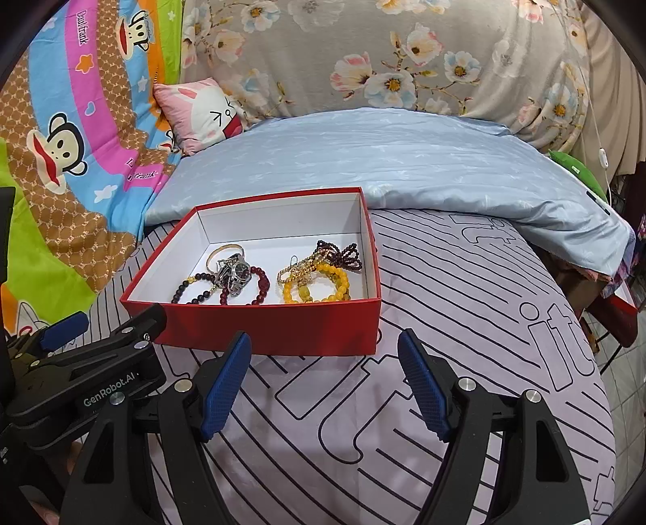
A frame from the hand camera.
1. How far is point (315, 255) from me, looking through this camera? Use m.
Roughly 0.276 m from the viewpoint.
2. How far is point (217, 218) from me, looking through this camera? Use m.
Roughly 0.319 m from the viewpoint.
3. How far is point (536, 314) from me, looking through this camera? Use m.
Roughly 0.187 m from the viewpoint.
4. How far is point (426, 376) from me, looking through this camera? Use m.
Roughly 0.076 m from the viewpoint.
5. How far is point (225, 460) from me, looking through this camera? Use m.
Roughly 0.132 m from the viewpoint.
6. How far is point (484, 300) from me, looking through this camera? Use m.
Roughly 0.214 m from the viewpoint.
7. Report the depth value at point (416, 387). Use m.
Roughly 0.086 m.
